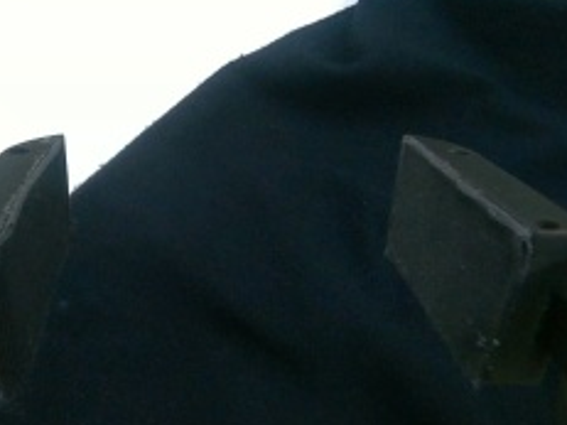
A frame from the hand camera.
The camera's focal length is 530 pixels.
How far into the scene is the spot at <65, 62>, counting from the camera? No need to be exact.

0.29 metres

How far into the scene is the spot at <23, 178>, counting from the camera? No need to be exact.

0.09 metres

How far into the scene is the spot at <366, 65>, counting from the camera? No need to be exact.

0.29 metres

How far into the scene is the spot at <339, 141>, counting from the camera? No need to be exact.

0.27 metres

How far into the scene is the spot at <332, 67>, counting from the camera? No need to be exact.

0.29 metres

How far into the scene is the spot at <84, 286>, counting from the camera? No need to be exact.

0.20 metres

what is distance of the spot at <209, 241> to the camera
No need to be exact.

0.22 metres

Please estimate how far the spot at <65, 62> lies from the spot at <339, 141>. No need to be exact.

0.16 metres

